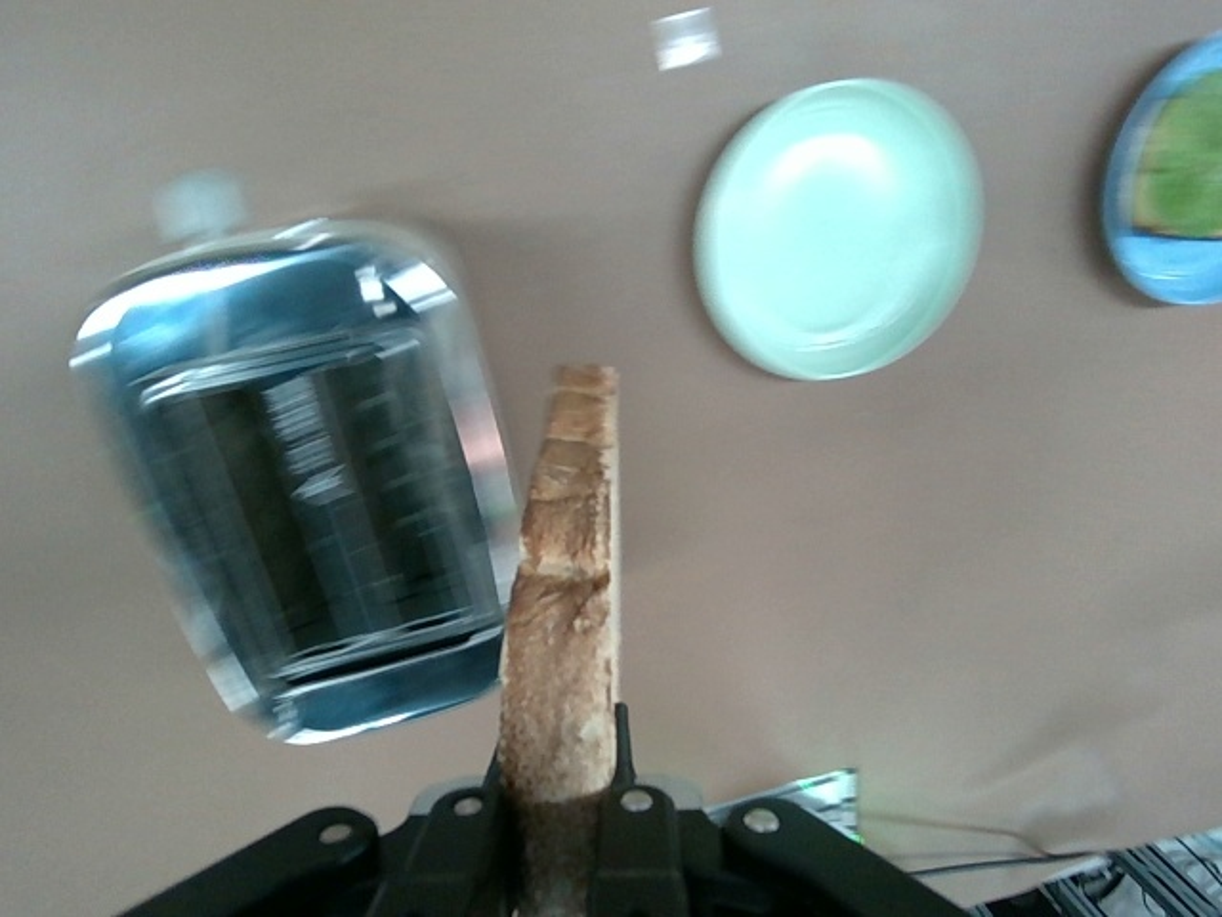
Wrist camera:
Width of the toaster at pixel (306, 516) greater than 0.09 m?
Yes
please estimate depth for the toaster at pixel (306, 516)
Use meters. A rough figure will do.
0.34
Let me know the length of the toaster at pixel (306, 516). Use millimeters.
245
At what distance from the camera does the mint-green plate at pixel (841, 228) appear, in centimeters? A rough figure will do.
53
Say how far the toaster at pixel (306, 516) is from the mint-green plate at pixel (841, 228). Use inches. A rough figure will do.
16
